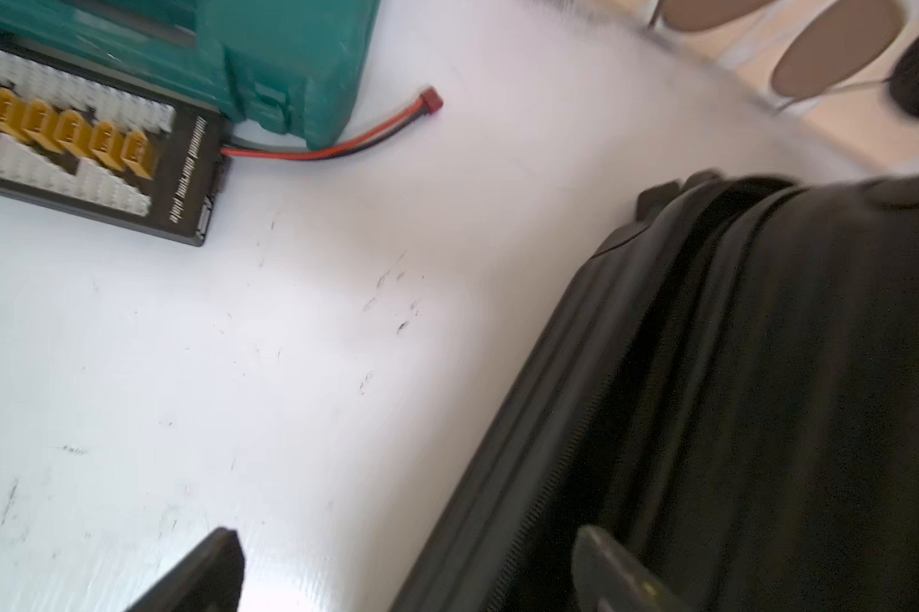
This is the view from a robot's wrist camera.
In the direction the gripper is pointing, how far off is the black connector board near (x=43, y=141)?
0.142 m more.
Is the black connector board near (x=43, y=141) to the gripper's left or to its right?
Left, as far as I can tell.
